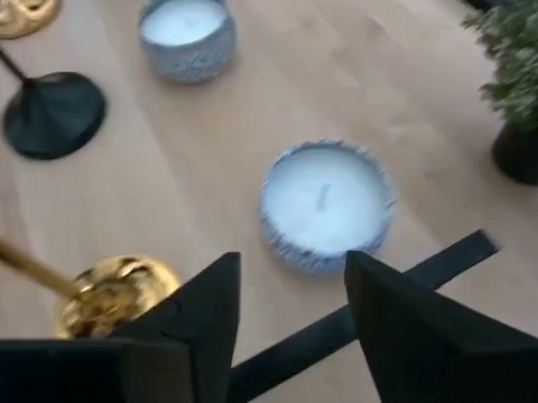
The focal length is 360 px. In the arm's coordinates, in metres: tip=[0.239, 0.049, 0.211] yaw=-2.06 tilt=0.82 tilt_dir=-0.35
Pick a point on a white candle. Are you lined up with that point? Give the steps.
White candle: at (182, 21)
Spot straight below the gripper: (300, 306)
Error right in the image ≈ -0.066 m
Error up in the image ≈ 0.175 m
Image right, in the arm's axes = (cos(yaw), sin(yaw)) = (cos(-2.06), sin(-2.06)) = (-0.470, -0.883)
Image up, in the arm's axes = (-sin(yaw), cos(yaw)) = (0.883, -0.470)
Move = error right * image right + error up * image up = -0.066 * (-0.470, -0.883) + 0.175 * (0.883, -0.470) = (0.186, -0.024) m
Goal = tip + move = (0.239, 0.049) + (0.186, -0.024) = (0.425, 0.025) m
Length of the move = sqrt(0.186^2 + (-0.024)^2) = 0.188 m
Lined up (within 0.02 m)? 0.188 >= 0.02, so no
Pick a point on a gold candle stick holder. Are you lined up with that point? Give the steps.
Gold candle stick holder: at (10, 18)
Spot straight below the gripper: (300, 306)
Error right in the image ≈ -0.213 m
Error up in the image ≈ 0.221 m
Image right, in the arm's axes = (cos(yaw), sin(yaw)) = (cos(-2.06), sin(-2.06)) = (-0.470, -0.883)
Image up, in the arm's axes = (-sin(yaw), cos(yaw)) = (0.883, -0.470)
Move = error right * image right + error up * image up = -0.213 * (-0.470, -0.883) + 0.221 * (0.883, -0.470) = (0.295, 0.084) m
Goal = tip + move = (0.239, 0.049) + (0.295, 0.084) = (0.534, 0.133) m
Length of the move = sqrt(0.295^2 + 0.084^2) = 0.307 m
Lined up (within 0.02 m)? 0.307 >= 0.02, so no
